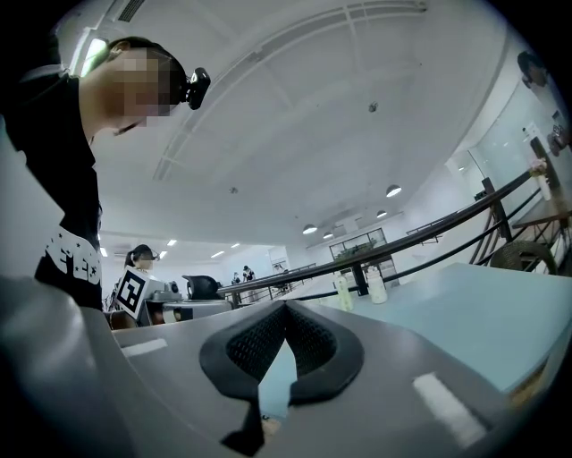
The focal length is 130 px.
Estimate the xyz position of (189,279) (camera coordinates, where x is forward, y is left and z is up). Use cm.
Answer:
(66.1, 54.4, -27.4)

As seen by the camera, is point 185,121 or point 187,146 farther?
point 187,146

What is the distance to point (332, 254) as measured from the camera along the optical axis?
274.54 inches

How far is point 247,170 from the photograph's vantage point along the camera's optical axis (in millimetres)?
3237

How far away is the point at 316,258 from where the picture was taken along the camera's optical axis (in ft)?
22.870

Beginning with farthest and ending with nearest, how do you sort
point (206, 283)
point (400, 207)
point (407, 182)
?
point (400, 207) > point (407, 182) > point (206, 283)

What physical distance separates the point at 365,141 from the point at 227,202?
14.240 ft

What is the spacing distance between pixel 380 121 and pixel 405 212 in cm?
476.5

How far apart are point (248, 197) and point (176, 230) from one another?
2320mm

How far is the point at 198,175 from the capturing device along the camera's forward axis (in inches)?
111.55

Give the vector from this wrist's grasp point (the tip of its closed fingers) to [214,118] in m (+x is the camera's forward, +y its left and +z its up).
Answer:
(1.698, 1.217, 2.046)

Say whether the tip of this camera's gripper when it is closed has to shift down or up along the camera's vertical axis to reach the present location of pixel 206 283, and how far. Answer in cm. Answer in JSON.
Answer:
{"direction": "down", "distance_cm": 32.5}

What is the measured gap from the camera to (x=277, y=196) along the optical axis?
464.6 centimetres

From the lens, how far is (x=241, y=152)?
2.700m

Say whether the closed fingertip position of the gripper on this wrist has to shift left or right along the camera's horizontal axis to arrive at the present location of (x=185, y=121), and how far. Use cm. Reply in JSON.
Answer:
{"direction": "left", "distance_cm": 155.6}

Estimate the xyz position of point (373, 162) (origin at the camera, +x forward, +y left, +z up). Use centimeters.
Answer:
(384.5, -303.1, 238.1)

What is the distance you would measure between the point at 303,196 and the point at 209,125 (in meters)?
3.762

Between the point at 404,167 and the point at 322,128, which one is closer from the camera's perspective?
the point at 322,128

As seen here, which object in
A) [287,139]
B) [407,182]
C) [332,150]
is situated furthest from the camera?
[407,182]

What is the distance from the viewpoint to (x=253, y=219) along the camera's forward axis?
4.669 meters

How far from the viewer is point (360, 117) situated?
233.1cm

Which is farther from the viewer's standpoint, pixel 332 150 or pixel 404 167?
pixel 404 167

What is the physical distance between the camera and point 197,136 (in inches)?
77.37

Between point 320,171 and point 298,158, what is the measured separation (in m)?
0.969

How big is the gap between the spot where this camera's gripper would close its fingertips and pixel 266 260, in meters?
6.294

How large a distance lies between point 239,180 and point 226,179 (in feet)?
1.201

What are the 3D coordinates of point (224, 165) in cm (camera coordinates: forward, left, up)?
(287.0, 141.9, 156.5)
